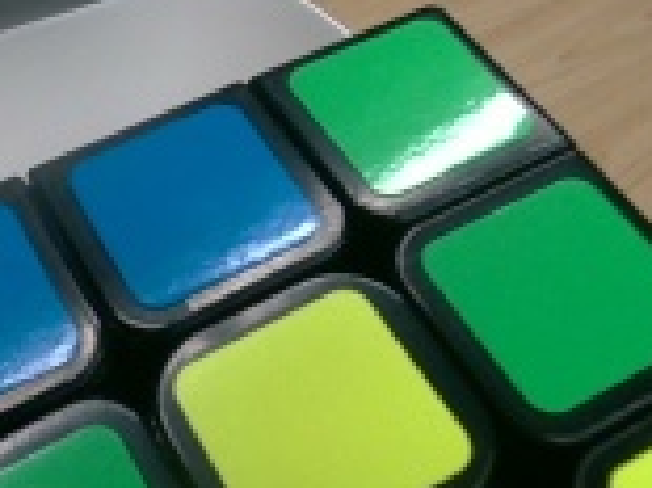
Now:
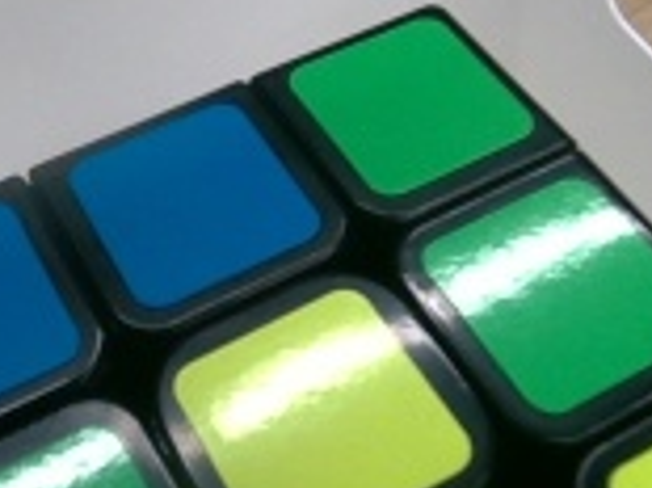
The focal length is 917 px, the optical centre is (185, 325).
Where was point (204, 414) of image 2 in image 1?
moved
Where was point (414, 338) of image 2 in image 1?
moved
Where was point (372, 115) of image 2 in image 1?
moved
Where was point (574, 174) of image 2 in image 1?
on the gripper
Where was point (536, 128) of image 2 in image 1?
on the gripper
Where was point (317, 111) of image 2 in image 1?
on the gripper
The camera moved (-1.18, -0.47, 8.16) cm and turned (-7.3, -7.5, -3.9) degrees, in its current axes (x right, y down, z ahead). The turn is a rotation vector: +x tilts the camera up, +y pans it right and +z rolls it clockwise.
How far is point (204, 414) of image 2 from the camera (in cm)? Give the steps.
Match in image 1: it moved, so can't triangulate
Estimated depth ≈ 5.8 cm
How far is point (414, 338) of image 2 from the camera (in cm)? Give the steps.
Match in image 1: it moved, so can't triangulate
Estimated depth ≈ 6.0 cm
